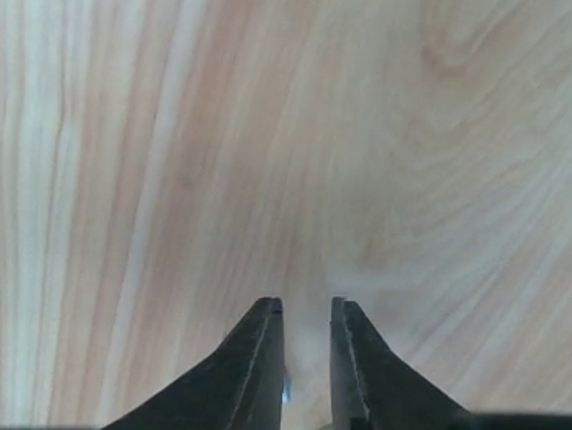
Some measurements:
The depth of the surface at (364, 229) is 5.9 inches.
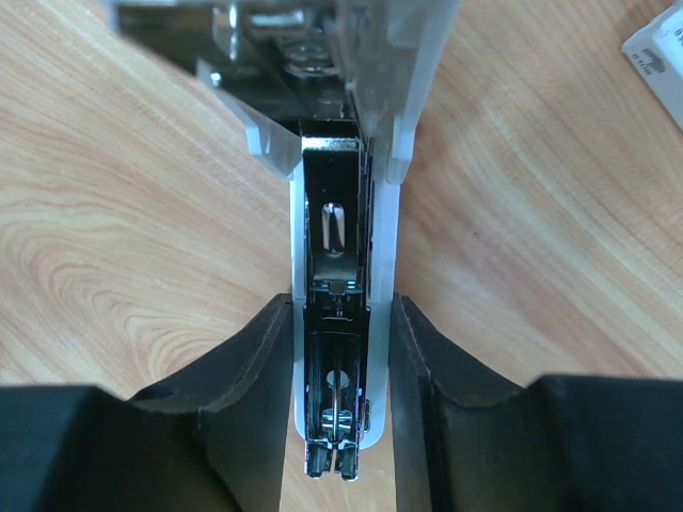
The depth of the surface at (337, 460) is 5.8 inches.
